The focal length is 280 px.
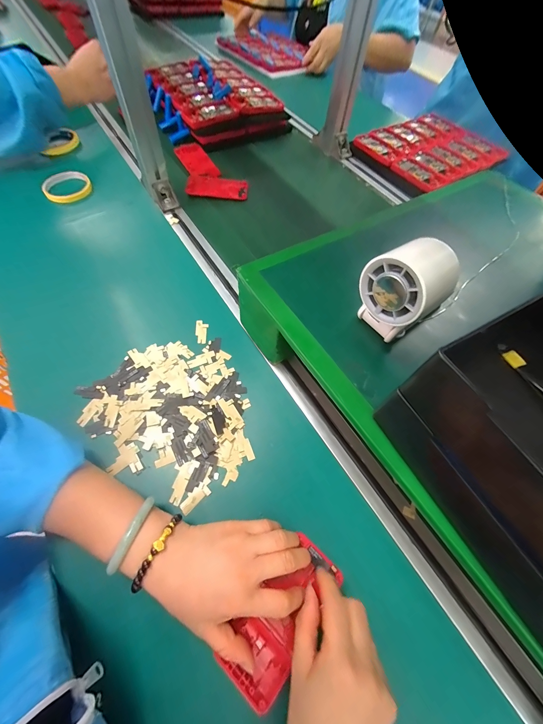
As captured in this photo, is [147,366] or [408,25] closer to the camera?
[147,366]

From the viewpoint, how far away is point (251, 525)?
0.270 meters

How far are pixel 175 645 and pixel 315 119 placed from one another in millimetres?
1421

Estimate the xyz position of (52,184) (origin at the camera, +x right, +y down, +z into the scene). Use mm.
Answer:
(-425, -344, 549)

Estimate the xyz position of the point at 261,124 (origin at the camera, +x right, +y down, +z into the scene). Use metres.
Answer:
(-0.023, -0.561, 0.669)

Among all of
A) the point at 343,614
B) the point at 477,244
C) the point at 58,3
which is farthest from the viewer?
the point at 58,3

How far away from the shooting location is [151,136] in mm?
456

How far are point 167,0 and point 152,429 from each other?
1536 mm

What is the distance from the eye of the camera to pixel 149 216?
0.615 m

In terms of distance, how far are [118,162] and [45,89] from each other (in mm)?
157

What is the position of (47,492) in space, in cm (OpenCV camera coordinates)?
(-20.0, 11.6, 25.2)

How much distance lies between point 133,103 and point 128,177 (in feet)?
0.846

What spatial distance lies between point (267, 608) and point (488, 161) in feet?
3.104

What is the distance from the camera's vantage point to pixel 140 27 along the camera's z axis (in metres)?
1.032

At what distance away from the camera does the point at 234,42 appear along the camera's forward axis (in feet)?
2.970

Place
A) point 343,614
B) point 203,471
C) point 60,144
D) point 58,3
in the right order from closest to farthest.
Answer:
point 343,614 → point 203,471 → point 60,144 → point 58,3

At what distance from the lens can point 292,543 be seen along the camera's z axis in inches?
10.62

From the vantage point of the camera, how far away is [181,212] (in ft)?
1.760

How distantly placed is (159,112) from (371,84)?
2.794 feet

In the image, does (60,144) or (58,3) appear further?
(58,3)

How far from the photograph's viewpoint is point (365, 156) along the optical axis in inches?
26.30

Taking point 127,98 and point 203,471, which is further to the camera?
point 127,98

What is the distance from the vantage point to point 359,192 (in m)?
0.791
